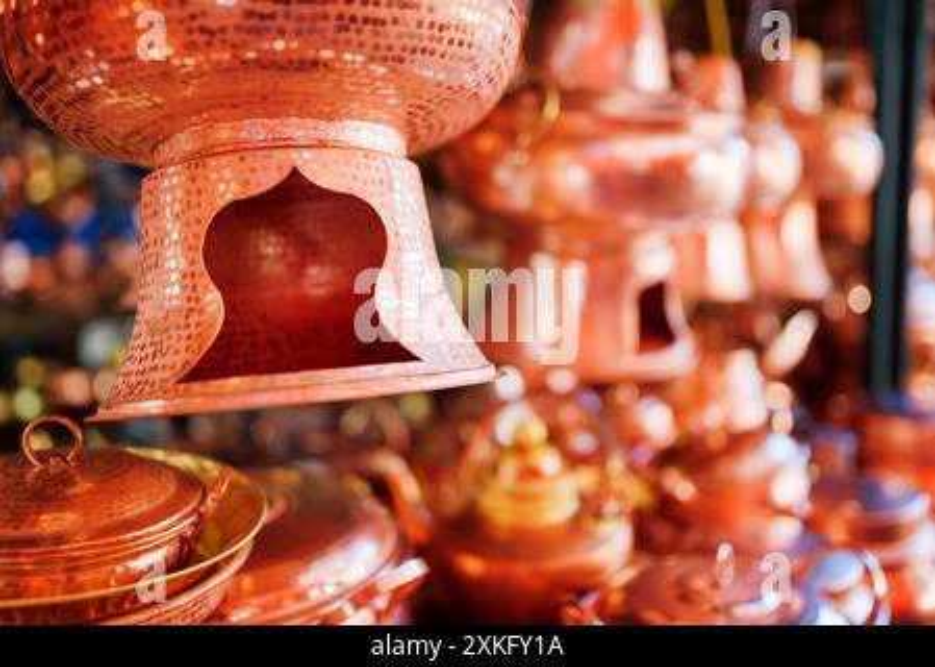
> Do you know how wide the copper kettle located at <515, 532> is?
[A] 22.9 cm
[B] 15.0 cm
[B] 15.0 cm
> The copper kettle located at <515, 532> is how far from the camera?
[A] 44.5 cm
[B] 90.2 cm
[B] 90.2 cm
